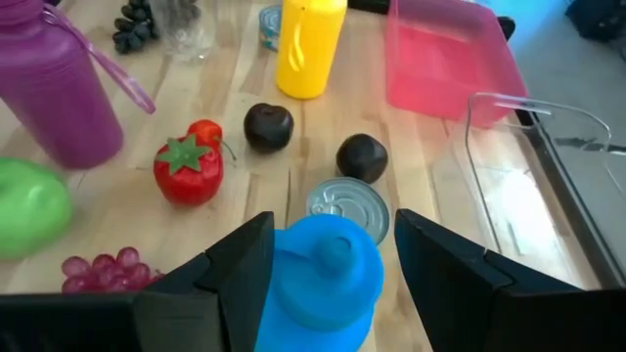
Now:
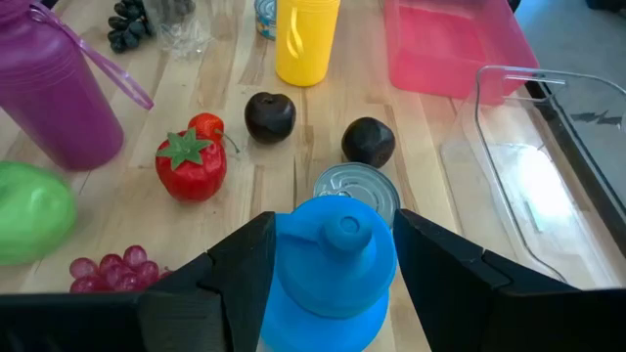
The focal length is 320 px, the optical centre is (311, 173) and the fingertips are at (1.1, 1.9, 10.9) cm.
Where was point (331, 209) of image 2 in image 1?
[324, 228]
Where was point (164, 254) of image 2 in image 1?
[157, 257]
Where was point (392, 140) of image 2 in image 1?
[385, 157]
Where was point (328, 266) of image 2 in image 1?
[320, 281]
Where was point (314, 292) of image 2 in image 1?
[306, 306]
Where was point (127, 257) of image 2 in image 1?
[120, 258]
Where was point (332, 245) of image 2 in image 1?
[323, 263]
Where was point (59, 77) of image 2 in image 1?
[66, 78]
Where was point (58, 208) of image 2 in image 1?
[54, 206]
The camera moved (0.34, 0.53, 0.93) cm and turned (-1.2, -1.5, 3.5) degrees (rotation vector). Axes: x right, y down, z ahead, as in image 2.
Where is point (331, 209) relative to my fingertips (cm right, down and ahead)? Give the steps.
Match in image 1: (324, 228)
Lens distortion: small
Corrected for the turn = (324, 228) rotated by (1.2, 1.5, -3.5) degrees = (335, 220)
Disparity in y = 220 - 209 = 11 px
Pixels from centre = 220 - 173 = 47 px
Depth = (focal length * move down - pixels from centre * move ahead) / disparity = (320 * 0.53 - 47 * 0.93) / 11 = (169.6 - 43.71) / 11 = 125.89 / 11 = 11.4 cm
Right of the camera = (x - centre x) * depth / focal length = (331 - 311) * 11.4 / 320 = 0.7 cm
Down from the camera = (y - centre y) * depth / focal length = (209 - 173) * 11.4 / 320 = 1.3 cm
From the fingertips = (right, down, depth) - fingertips = (0.7, 1.3, 11.4) - (1.1, 1.9, 10.9) = (-0.4, -0.6, 0.5) cm
Would closing now pinch that exact spot? maybe
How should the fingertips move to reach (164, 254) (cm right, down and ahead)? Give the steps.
Match in image 1: (157, 257)
Lens distortion: small
Corrected for the turn = (157, 257) rotated by (1.2, 1.5, -3.5) degrees = (173, 258)
Disparity in x = 173 - 164 = 9 px, too small to triangulate
Depth by eye ~ 28.8 cm
Right of the camera = (x - centre x) * depth / focal length = (164 - 311) * 28.8 / 320 = -13.2 cm
Down from the camera = (y - centre y) * depth / focal length = (254 - 173) * 28.8 / 320 = 7.3 cm
From the fingertips = (right, down, depth) - fingertips = (-13.2, 7.3, 28.8) - (1.1, 1.9, 10.9) = (-14.3, 5.4, 17.9) cm
Would closing now pinch that exact spot? no
